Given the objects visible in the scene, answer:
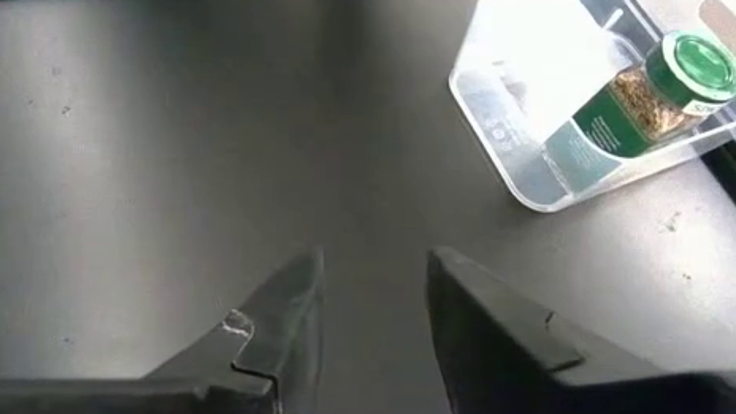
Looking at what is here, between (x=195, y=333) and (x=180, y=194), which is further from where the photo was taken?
(x=180, y=194)

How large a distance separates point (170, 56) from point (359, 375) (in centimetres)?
22.8

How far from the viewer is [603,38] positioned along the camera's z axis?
42.6cm

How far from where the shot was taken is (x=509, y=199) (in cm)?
33.9

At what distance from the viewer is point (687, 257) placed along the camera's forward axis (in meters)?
0.353

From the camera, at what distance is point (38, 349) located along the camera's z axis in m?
0.237

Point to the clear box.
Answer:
[529,156]

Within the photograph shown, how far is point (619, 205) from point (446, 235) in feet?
0.429

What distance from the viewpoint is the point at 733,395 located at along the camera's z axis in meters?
0.037

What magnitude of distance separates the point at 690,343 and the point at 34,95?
1.378 feet

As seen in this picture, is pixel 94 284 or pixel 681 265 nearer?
pixel 94 284

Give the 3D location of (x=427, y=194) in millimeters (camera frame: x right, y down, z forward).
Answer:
(36, -8, 325)

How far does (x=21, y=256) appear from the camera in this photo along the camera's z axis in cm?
25.2

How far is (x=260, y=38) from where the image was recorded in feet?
1.144

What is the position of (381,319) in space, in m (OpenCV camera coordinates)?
(0.007, 0.061, 0.284)

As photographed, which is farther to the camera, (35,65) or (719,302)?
(719,302)

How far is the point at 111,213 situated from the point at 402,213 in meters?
0.165

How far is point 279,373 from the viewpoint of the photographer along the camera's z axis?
0.060m
